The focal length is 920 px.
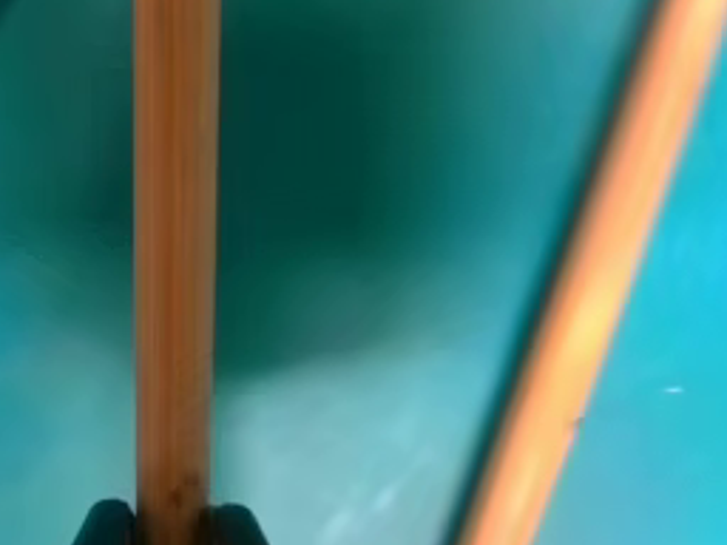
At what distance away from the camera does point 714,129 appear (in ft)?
0.363

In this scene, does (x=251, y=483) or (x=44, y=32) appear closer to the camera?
(x=44, y=32)

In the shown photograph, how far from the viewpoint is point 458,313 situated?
116mm

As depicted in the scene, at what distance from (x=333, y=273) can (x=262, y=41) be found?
29 mm

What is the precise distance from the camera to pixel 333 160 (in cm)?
10.9

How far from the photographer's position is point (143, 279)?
0.107 m

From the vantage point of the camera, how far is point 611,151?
10.9 centimetres

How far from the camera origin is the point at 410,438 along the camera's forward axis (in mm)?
121

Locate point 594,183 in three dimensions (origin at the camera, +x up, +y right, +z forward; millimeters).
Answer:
(10, 25, 111)

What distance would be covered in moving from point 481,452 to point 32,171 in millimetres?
66

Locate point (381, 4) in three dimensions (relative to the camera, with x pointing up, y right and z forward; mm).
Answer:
(30, 2, 103)

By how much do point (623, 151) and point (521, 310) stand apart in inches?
0.85

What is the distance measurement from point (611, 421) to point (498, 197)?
0.105 ft

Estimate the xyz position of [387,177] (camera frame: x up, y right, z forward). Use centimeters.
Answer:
(1.1, 0.2, 11.0)

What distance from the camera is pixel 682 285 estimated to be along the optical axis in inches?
4.59

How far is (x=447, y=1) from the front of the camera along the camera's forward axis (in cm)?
10.4

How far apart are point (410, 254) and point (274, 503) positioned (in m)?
0.038

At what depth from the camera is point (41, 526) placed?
0.121 metres
